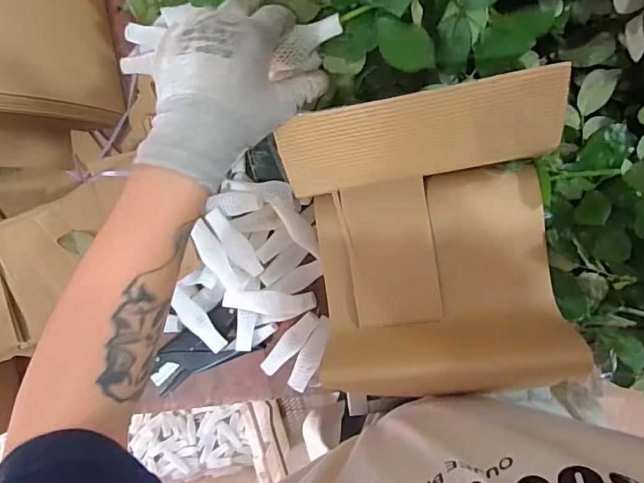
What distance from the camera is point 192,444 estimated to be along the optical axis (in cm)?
150.9

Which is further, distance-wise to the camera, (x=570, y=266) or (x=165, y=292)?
(x=570, y=266)

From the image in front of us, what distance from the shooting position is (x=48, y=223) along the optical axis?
0.524 meters

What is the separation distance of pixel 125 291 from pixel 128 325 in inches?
0.90

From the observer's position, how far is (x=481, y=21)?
0.360m

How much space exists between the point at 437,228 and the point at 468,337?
0.339 feet

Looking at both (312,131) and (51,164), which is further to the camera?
(51,164)

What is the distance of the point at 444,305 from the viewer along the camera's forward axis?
17.65 inches

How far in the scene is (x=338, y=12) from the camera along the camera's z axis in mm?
386

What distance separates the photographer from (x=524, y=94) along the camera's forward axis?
1.073 ft

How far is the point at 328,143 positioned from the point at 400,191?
0.367 ft

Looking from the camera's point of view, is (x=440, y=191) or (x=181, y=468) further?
(x=181, y=468)

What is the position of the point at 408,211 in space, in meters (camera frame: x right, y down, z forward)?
(0.082, -0.028, 0.449)

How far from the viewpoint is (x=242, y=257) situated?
54.1cm

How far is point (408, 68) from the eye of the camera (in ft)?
1.182

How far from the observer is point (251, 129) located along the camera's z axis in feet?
1.043

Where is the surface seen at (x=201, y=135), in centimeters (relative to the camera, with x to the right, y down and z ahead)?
(-7.6, -6.7, 29.9)

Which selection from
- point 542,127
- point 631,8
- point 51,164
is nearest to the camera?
point 542,127

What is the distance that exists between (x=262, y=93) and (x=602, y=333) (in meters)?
0.337

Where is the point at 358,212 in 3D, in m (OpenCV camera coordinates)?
(0.035, -0.028, 0.456)

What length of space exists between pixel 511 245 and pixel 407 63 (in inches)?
7.71

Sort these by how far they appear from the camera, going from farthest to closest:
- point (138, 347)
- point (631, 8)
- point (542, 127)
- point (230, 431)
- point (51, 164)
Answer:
1. point (230, 431)
2. point (51, 164)
3. point (631, 8)
4. point (542, 127)
5. point (138, 347)

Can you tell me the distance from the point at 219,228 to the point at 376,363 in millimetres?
230
